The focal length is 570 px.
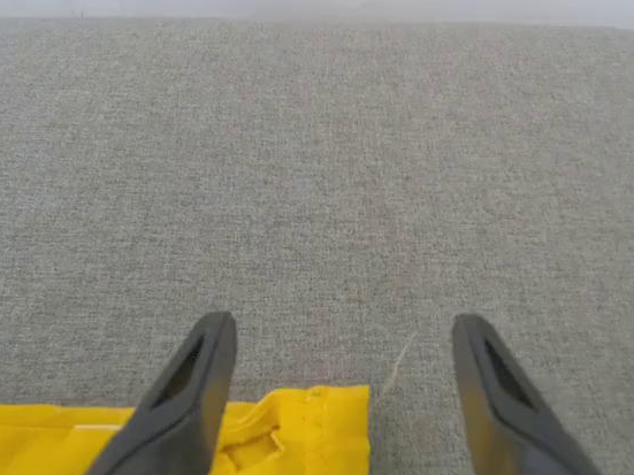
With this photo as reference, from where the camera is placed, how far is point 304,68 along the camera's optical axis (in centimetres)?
29.0

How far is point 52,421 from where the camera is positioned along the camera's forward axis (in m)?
0.164

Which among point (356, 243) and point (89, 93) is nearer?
point (356, 243)

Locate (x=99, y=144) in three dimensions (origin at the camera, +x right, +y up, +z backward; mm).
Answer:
(-92, 39, -246)

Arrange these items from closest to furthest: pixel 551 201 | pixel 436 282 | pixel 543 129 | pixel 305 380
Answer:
pixel 305 380, pixel 436 282, pixel 551 201, pixel 543 129

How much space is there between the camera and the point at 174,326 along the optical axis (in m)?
0.190

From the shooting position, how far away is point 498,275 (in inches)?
8.19

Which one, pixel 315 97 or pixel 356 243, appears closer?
pixel 356 243

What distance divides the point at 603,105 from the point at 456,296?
0.153m

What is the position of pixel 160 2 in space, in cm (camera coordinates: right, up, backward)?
(-12.0, 18.1, -44.8)

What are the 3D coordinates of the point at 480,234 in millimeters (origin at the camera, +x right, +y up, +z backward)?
(64, 1, -221)

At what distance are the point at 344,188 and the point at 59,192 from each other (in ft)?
0.369

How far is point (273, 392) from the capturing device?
0.546 feet

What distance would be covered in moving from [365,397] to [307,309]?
4.2cm

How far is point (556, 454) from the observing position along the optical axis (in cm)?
7.3

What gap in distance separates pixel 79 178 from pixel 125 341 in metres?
0.080

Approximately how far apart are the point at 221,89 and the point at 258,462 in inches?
7.12

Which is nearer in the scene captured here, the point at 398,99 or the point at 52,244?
the point at 52,244

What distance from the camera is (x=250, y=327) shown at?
0.191 metres

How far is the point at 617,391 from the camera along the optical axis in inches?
7.17

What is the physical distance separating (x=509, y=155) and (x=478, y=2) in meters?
0.240

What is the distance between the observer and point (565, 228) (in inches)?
8.86

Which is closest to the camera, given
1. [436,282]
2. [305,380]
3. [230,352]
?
[230,352]
